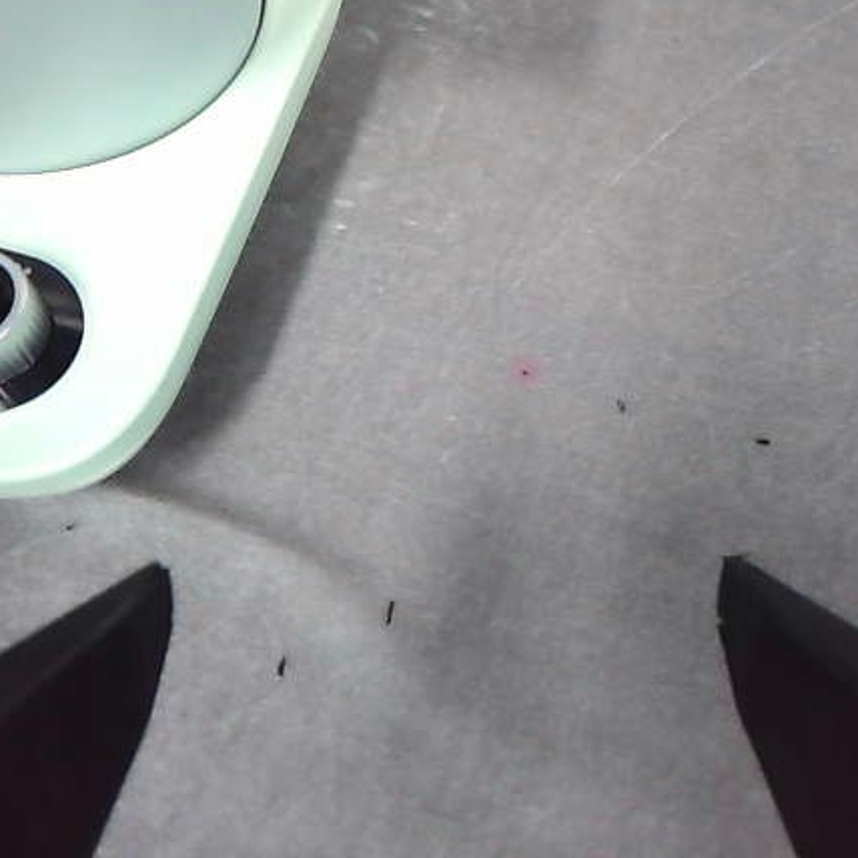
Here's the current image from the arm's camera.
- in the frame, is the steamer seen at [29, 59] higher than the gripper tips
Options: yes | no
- yes
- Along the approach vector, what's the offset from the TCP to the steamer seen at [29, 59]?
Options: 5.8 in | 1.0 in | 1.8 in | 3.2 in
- 5.8 in
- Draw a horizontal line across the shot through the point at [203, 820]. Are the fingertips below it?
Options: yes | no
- no
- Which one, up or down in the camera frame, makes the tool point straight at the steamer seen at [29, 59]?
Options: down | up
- up
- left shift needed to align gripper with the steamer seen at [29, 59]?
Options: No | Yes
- Yes
